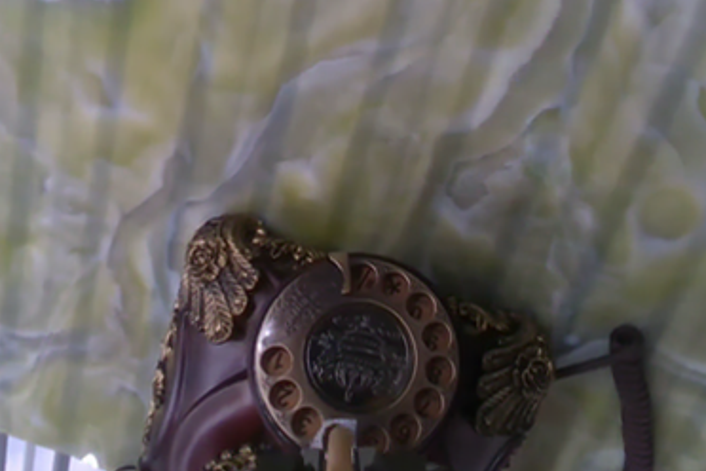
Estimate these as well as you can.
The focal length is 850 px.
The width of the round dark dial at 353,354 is 4 centimetres.
